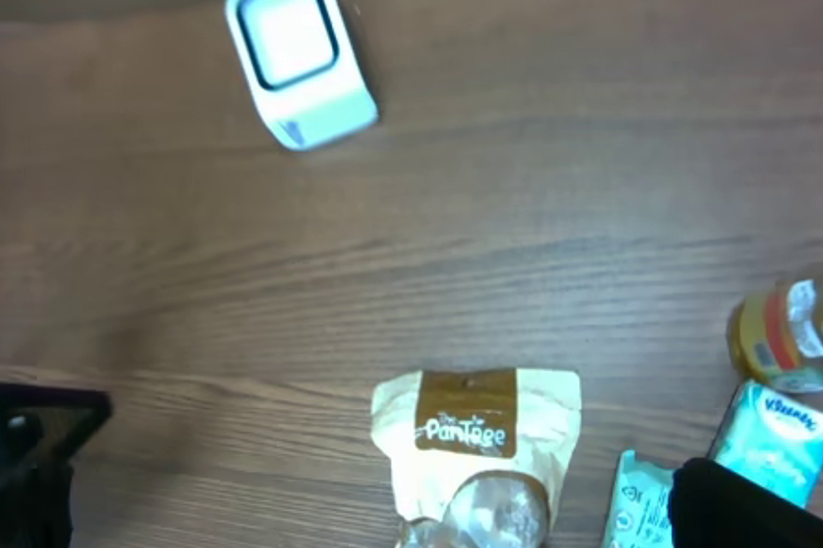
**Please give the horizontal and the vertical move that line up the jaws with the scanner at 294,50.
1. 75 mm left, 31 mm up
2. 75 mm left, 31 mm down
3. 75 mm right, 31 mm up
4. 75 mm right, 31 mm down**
1

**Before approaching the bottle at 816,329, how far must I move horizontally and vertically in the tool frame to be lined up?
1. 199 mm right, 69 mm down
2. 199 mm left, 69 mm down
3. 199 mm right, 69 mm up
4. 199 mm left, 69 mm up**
1

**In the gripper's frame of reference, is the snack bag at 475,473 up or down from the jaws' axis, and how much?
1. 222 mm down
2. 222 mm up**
1

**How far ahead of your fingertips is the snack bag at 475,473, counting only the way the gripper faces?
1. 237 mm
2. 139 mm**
1

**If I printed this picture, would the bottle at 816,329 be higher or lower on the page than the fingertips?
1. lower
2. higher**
2

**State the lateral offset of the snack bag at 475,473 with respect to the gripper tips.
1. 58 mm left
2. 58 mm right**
2

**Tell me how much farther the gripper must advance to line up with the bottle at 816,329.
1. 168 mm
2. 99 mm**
1

